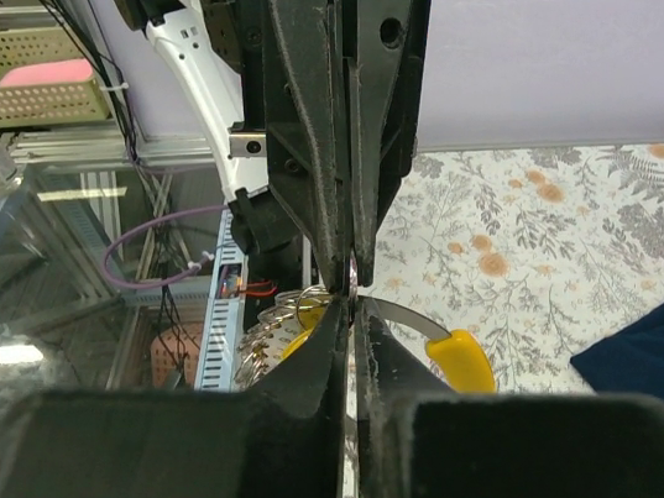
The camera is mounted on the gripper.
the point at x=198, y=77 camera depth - 0.490 m.
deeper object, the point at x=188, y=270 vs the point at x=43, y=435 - The point at x=188, y=270.
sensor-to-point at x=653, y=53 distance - 0.741 m.
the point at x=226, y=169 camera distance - 0.512 m.
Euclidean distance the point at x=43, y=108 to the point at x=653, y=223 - 1.010 m.
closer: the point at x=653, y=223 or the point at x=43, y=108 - The point at x=653, y=223.
